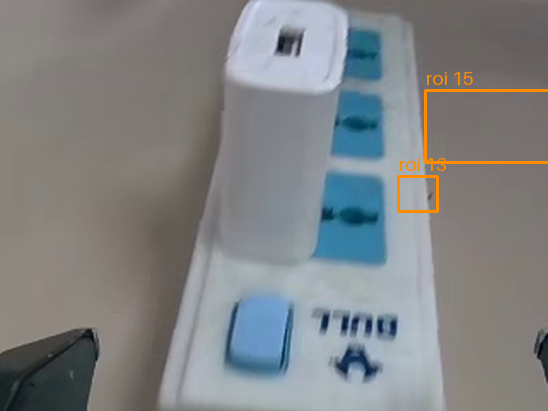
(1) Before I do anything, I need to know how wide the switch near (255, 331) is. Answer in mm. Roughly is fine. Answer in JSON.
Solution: {"answer_mm": 12}
